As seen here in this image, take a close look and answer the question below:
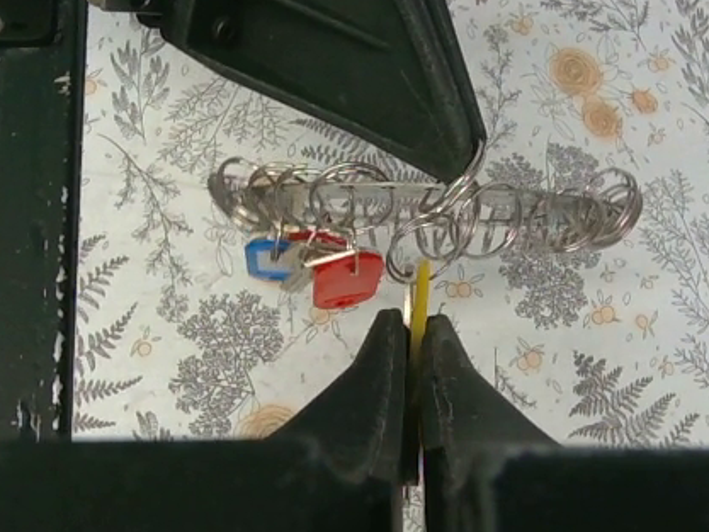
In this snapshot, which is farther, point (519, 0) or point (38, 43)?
point (519, 0)

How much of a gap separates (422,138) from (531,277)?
279 mm

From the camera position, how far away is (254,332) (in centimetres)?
40.3

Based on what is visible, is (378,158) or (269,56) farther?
(378,158)

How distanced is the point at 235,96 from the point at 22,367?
0.678 ft

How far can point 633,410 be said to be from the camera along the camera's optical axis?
405 mm

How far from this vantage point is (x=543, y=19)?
47.8 centimetres

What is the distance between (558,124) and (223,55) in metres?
0.33

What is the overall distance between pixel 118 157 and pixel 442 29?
0.31m

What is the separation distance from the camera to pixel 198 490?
0.112ft

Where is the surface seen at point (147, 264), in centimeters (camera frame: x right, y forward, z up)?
(-12.3, 41.0, 0.1)

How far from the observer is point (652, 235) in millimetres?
438

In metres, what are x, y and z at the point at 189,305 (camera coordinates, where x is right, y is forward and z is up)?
(-0.097, 0.405, -0.023)

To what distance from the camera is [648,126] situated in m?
0.46

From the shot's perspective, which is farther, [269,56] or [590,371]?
[590,371]

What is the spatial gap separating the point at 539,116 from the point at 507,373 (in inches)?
7.16

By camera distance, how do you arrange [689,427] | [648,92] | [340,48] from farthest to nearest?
[648,92], [689,427], [340,48]

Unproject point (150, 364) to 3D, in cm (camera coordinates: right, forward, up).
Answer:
(-11.6, 39.5, -5.6)

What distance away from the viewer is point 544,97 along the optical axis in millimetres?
460

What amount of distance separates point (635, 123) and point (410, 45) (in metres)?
0.36

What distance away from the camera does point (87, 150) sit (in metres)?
0.43

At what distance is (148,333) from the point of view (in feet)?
1.31

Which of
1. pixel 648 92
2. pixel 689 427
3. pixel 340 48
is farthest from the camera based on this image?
pixel 648 92
